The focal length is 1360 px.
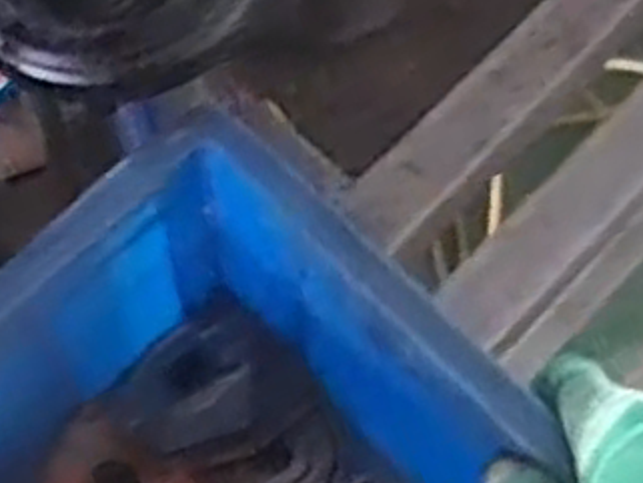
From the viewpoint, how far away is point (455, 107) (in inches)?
26.33

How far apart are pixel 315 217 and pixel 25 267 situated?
0.357ft

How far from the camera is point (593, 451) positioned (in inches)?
17.06

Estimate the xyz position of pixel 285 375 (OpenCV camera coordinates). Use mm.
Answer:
(-16, 59, 600)

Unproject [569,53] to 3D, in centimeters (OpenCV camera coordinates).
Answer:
(12.3, -9.4, 68.1)

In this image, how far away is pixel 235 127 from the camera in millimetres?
501

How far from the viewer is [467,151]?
0.666 m

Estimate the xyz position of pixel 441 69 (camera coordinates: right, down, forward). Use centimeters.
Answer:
(6.4, -9.2, 73.0)

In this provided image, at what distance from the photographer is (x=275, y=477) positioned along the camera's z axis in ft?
1.901

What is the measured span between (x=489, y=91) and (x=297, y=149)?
0.327ft

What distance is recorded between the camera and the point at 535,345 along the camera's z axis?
3.940 feet

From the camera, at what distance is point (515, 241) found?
2.083 ft

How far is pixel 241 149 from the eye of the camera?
19.40 inches

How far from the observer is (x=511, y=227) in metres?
0.638
